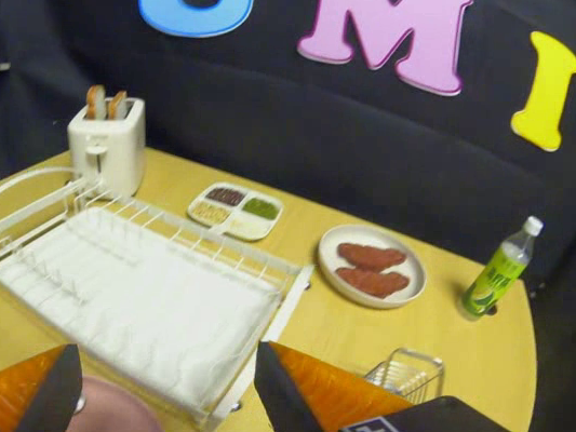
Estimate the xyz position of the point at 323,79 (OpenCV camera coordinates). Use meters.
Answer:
(0.090, -0.316, 0.683)

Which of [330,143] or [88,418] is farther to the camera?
[330,143]

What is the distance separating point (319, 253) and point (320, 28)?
1.630ft

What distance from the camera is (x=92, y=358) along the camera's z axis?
1.035 ft

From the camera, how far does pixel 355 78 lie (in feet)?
2.20

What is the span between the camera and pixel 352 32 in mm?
619

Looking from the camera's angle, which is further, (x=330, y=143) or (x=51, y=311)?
(x=330, y=143)

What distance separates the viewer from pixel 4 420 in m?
0.06

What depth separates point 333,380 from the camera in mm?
116

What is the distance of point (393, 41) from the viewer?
61.2 centimetres

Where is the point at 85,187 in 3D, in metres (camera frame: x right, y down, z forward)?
(-0.345, -0.058, 0.538)

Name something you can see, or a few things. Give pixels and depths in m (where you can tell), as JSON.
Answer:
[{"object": "divided snack tray", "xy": [237, 211], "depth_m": 0.634}, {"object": "small wire basket", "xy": [405, 374]}, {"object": "white toaster", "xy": [108, 144], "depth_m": 0.517}, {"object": "white dish rack", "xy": [134, 295], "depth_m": 0.409}, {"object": "green bottle", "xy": [501, 269]}]

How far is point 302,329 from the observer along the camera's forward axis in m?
0.45

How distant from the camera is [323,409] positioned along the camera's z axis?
0.314 feet

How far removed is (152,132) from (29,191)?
15.12 inches

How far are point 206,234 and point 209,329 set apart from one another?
0.470 feet

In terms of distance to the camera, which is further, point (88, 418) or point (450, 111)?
point (450, 111)

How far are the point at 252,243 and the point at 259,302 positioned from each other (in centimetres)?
15.0
